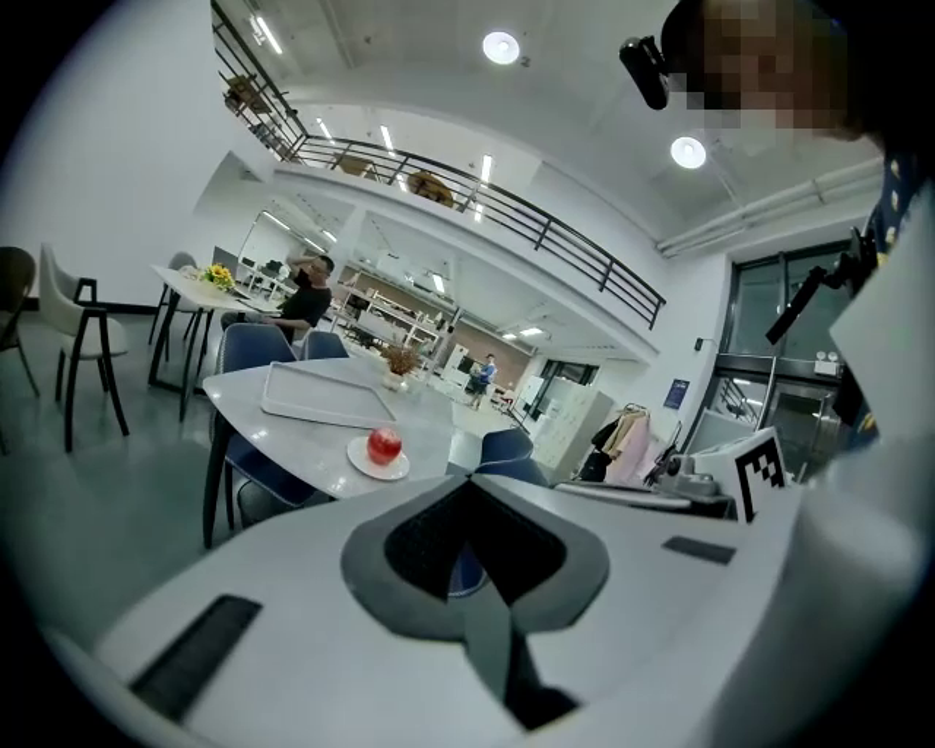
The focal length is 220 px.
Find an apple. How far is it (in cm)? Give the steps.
Location: (386, 443)
Endpoints: (384, 428), (384, 465)
Apparent size = 465 - 428 = 37 px
Real size ≈ 8.3 cm
Depth = focal length * real size / apparent size = 220 * 8.3 / 37 = 49.4 cm
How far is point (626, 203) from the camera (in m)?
2.985
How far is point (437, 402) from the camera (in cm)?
123.4
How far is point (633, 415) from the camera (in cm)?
268.0
